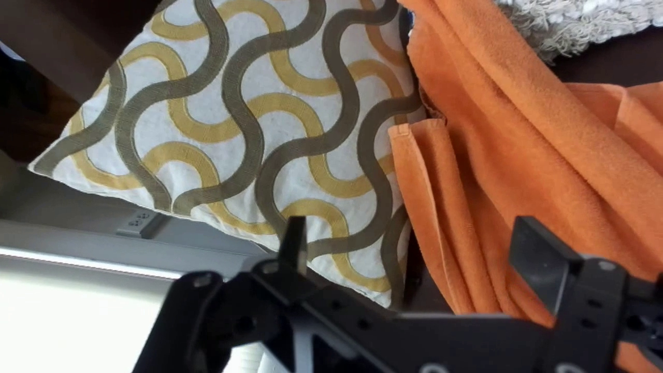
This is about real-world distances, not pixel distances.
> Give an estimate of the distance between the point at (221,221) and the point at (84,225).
787mm
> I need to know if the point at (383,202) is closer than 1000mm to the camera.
yes
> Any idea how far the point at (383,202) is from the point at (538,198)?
165mm
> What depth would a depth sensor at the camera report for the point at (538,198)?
398mm
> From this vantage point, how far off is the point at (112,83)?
423mm
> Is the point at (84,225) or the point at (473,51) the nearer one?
the point at (473,51)
